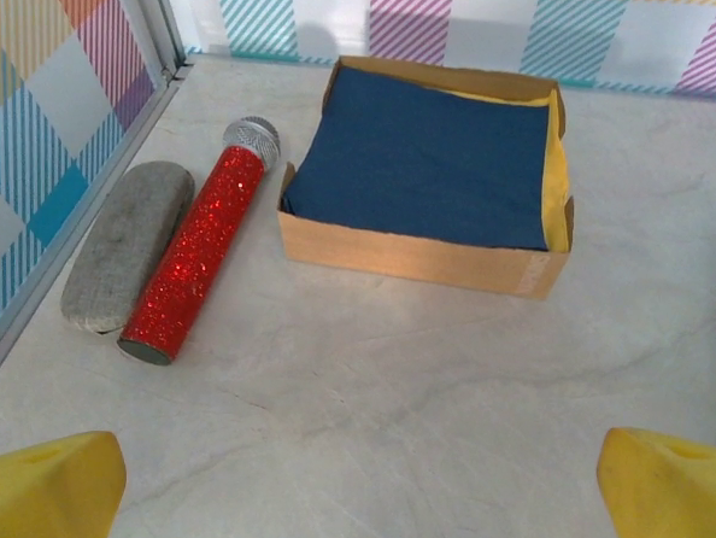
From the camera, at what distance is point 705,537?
6.6 cm

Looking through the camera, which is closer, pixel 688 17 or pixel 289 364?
pixel 289 364

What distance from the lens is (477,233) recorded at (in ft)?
1.136

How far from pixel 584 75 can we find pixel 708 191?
199 millimetres

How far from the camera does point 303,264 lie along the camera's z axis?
382 millimetres

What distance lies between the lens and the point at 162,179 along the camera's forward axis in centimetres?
38.8

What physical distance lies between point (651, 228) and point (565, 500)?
0.247m

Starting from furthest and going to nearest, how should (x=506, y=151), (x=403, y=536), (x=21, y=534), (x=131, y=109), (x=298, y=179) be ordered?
(x=131, y=109)
(x=506, y=151)
(x=298, y=179)
(x=403, y=536)
(x=21, y=534)

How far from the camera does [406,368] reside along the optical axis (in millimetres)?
329

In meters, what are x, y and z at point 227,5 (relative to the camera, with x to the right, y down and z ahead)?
(-0.151, -0.304, 0.547)

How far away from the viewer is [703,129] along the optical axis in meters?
0.479

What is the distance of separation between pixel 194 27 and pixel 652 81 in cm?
53.9

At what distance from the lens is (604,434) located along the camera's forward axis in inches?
11.82

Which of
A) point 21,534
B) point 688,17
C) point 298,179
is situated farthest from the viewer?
point 688,17

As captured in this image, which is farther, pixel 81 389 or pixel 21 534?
pixel 81 389

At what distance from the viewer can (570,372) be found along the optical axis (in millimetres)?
326

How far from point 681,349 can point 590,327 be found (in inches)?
2.51

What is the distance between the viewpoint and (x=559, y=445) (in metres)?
0.297

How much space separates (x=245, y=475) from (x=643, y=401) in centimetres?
26.4

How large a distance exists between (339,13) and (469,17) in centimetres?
14.4

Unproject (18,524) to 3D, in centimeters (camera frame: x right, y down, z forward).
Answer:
(-4.8, 3.6, 6.5)

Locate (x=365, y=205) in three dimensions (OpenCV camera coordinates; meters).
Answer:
(0.006, -0.049, 0.372)

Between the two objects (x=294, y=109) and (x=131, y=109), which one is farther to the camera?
(x=131, y=109)
